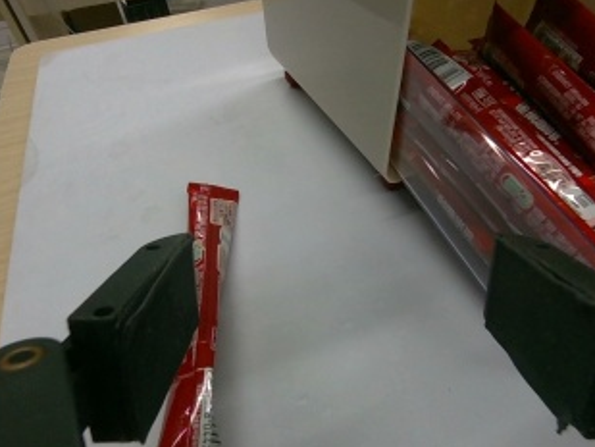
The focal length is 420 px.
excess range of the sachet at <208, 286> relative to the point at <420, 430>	0.028 metres
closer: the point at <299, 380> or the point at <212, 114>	the point at <299, 380>
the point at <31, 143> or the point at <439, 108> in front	the point at <439, 108>
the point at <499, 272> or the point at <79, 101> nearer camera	the point at <499, 272>
